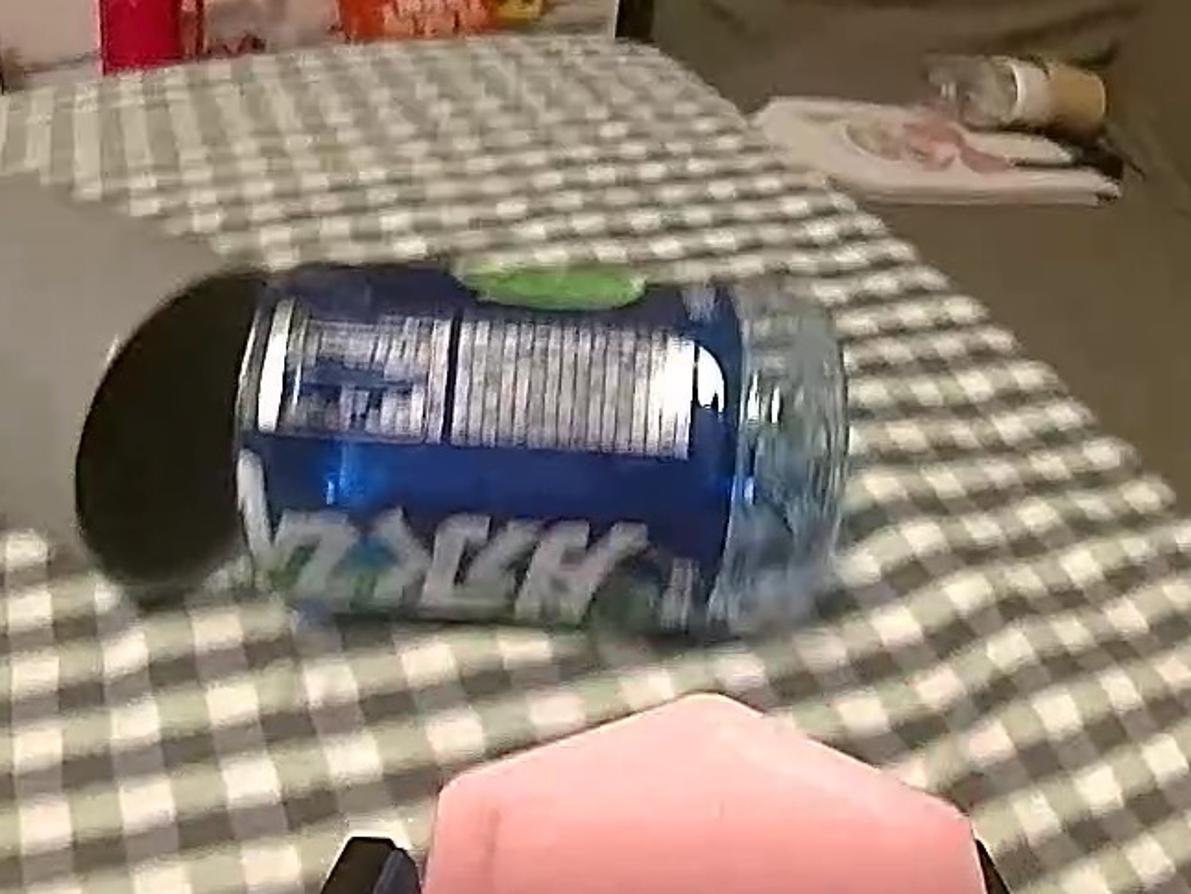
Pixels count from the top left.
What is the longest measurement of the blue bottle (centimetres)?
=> About 11.0 cm
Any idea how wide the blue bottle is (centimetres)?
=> About 6.7 cm
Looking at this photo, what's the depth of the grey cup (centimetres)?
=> About 18.5 cm
